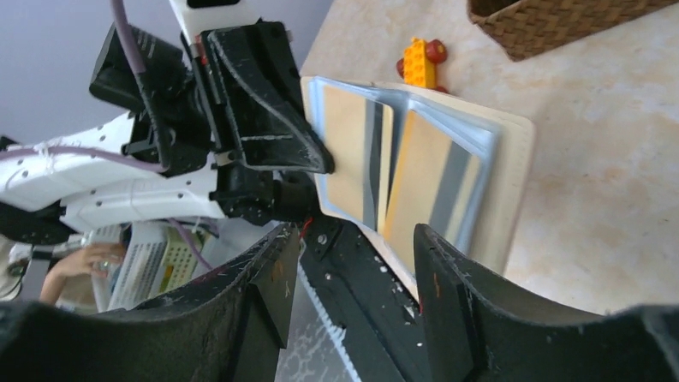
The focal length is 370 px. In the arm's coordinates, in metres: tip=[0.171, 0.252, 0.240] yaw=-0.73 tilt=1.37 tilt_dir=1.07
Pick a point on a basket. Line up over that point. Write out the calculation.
Basket: pixel (596, 0)
Spot straight below the gripper: (570, 282)
Gap right in the picture ≈ 0.080 m
Gap up in the picture ≈ 0.199 m
Picture right, in the arm's axes = (cos(yaw), sin(yaw)) = (cos(-0.73), sin(-0.73)) = (0.745, -0.667)
Picture up, in the arm's axes = (-sin(yaw), cos(yaw)) = (0.667, 0.745)
Move = gap right × picture right + gap up × picture up = 0.080 × (0.745, -0.667) + 0.199 × (0.667, 0.745) = (0.192, 0.095) m
Goal = tip + move = (0.171, 0.252) + (0.192, 0.095) = (0.363, 0.347) m
Distance to move = √(0.192² + 0.095²) = 0.214 m
Lined up to begin with (within 0.02 m)? 0.214 ≥ 0.02, so no
